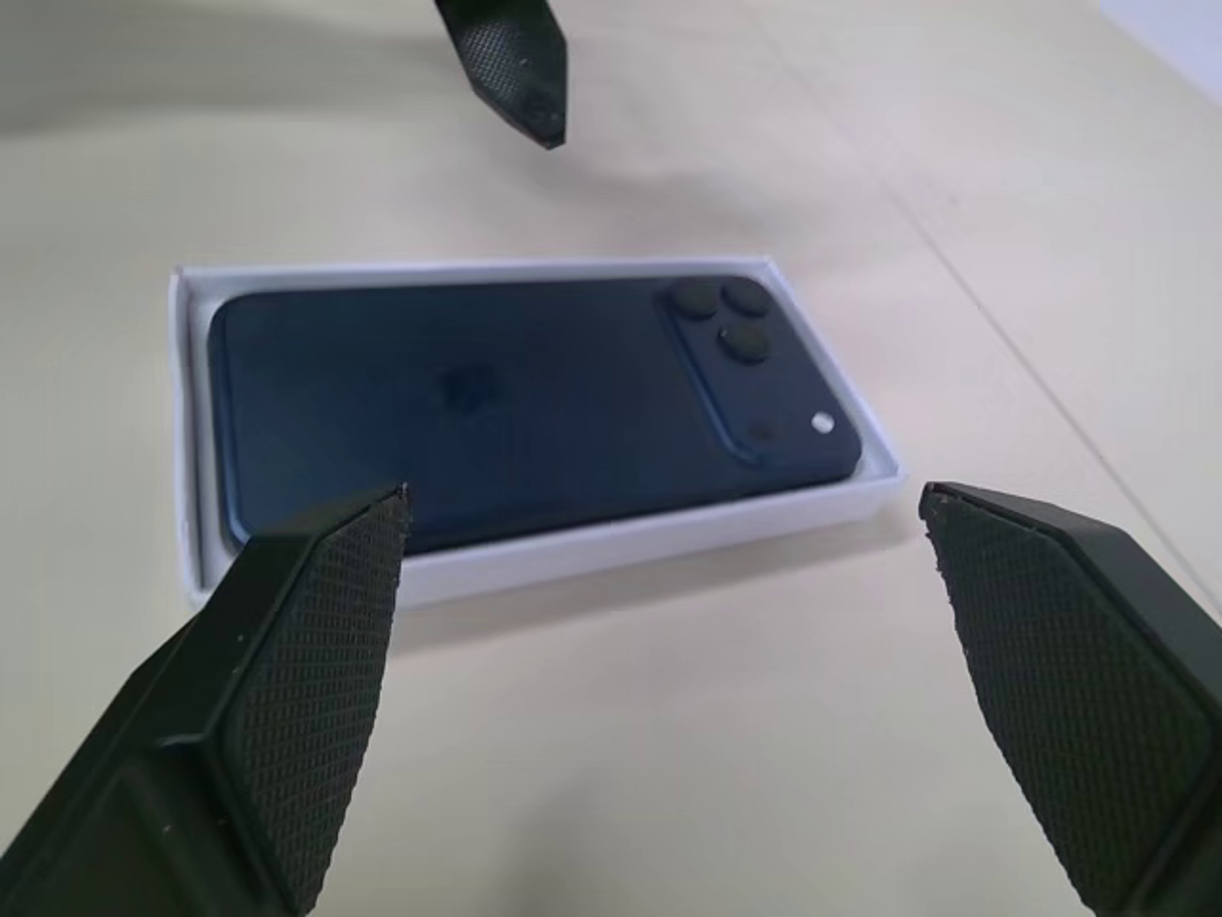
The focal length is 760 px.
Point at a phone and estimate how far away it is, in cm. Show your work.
Pixel: (499, 402)
Edges: (215, 427), (839, 403)
Span in pixels = √((839 - 215)² + (427 - 403)²) = 624 px
Actual span ≈ 15.6 cm
Distance = focal length · actual span / span in pixels = 760 · 15.6 / 624 = 19.0 cm
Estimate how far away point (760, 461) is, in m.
0.189
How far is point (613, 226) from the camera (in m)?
0.256
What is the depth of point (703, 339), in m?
0.212
